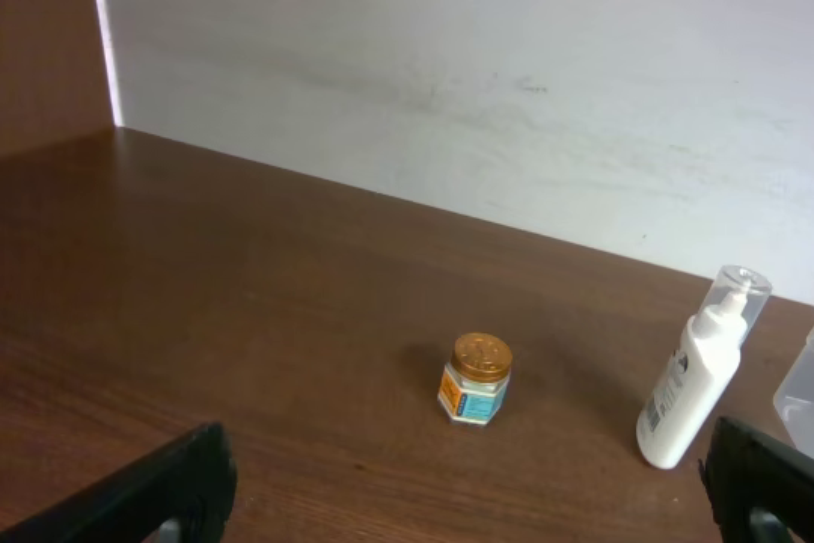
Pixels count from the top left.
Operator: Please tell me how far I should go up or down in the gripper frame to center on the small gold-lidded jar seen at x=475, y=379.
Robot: 12.0 centimeters down
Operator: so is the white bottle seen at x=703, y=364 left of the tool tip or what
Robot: No
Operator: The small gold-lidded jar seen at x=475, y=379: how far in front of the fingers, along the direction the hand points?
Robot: 17.2 centimeters
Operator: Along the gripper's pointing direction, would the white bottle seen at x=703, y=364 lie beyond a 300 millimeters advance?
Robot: No
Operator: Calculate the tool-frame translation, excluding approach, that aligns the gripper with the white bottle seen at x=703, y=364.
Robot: 13.1 centimeters right / 9.9 centimeters down
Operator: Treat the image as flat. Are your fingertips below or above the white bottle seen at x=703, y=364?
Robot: Below
